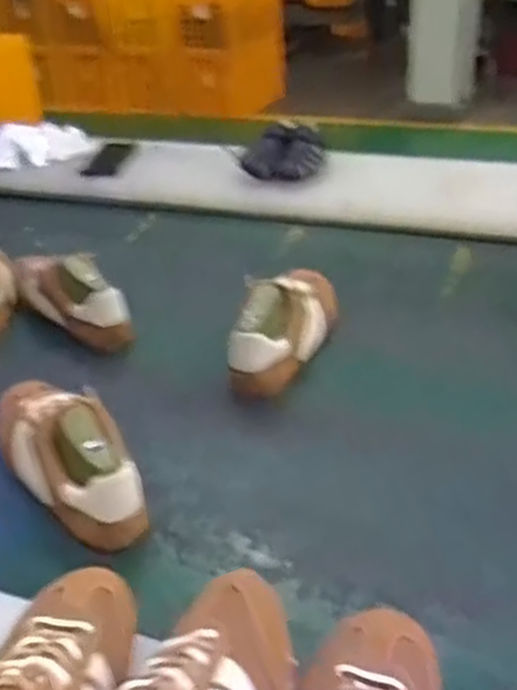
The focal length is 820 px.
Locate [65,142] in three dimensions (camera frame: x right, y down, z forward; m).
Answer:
(-0.380, -0.396, 1.617)

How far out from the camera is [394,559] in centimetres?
69.9

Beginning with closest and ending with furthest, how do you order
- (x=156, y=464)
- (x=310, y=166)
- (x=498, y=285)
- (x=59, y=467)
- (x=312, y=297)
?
(x=59, y=467)
(x=156, y=464)
(x=312, y=297)
(x=498, y=285)
(x=310, y=166)

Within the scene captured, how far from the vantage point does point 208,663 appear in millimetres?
447

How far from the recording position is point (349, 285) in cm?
122.8

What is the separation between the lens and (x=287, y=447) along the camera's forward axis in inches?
33.69

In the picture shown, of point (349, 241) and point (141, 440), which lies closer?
point (141, 440)

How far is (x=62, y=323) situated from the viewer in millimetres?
1096

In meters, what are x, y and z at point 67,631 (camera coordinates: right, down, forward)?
(-0.122, 0.183, 0.514)

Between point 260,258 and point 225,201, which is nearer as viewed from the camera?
point 260,258

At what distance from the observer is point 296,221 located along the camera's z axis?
4.453 feet

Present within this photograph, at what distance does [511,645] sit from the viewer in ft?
2.037

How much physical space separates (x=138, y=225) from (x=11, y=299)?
33.8cm

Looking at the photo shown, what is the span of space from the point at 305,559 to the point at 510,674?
0.191 m

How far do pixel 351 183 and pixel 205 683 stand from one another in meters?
1.092

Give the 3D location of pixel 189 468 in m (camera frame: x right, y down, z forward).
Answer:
(-0.071, 0.127, 0.840)

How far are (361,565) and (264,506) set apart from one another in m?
0.116

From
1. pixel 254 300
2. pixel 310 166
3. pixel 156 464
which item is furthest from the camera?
pixel 310 166

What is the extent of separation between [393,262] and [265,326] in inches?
14.69

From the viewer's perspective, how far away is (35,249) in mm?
1335

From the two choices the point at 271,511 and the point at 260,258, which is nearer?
the point at 271,511

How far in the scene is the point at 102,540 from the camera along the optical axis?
71.8cm

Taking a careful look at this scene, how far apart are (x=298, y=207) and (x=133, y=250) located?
11.21 inches
